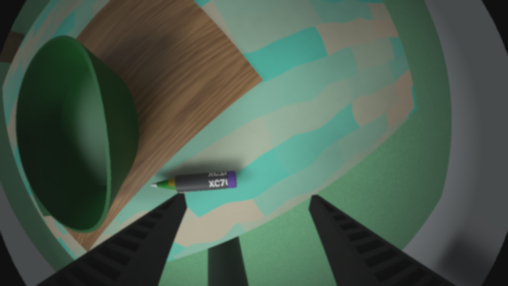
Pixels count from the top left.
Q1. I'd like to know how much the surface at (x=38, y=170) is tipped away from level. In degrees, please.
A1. 78

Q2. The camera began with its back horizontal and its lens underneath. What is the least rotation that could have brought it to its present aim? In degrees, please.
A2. 16

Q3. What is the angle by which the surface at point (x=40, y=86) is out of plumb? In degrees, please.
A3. 12

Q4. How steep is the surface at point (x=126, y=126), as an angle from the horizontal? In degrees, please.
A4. 78

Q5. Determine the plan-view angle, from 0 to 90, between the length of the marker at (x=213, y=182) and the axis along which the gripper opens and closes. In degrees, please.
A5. 4

